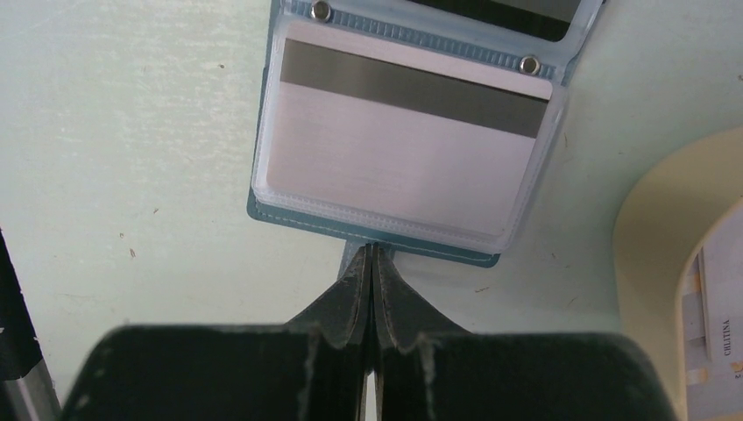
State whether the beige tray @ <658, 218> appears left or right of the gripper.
right

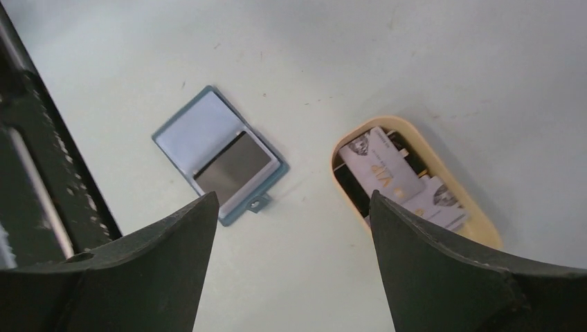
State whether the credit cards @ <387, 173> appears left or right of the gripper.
right

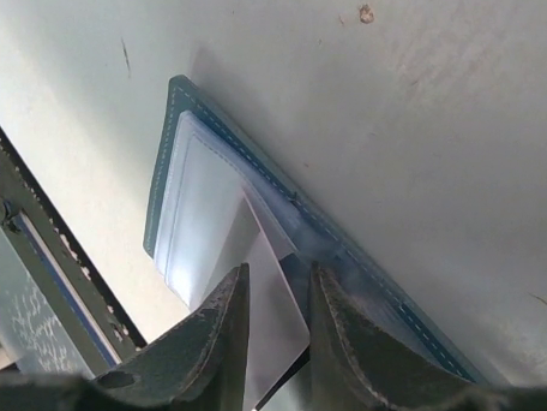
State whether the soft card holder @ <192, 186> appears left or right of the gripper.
left

